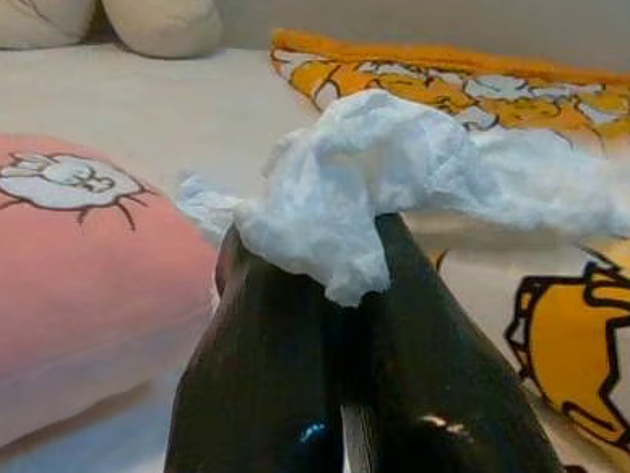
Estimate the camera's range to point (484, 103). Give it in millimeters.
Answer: About 953 mm from the camera.
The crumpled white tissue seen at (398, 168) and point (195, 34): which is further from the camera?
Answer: Point (195, 34) lies farther out.
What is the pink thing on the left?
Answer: It is a soft pink cushion with a cartoon face on it.
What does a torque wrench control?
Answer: How tightly a bolt is turned
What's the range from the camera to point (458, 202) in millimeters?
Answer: I'd say 86 mm.
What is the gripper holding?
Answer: A crumpled white tissue
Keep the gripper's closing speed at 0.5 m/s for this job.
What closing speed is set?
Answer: 0.5 m/s
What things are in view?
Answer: Black gripper fingers, white tissue, pink cushion, orange patterned fabric, pale plush-like shapes
